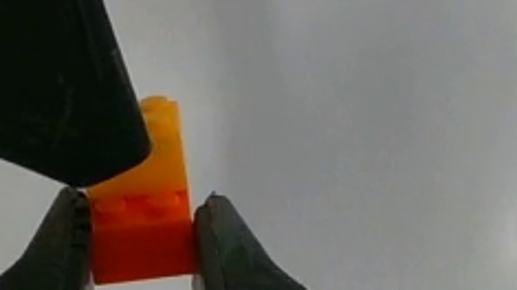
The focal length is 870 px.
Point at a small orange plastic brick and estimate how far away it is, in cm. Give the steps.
Position in the image: (144, 240)
Endpoints: (88, 195), (184, 184)
Apparent size = √((184 − 88)² + (195 − 184)²) = 97 px
Physical size ≈ 1.5 cm
Depth = focal length × physical size ÷ apparent size = 870 × 1.5 ÷ 97 = 13.5 cm
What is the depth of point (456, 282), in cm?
28.8
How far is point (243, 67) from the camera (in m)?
0.32
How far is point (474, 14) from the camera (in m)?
0.30
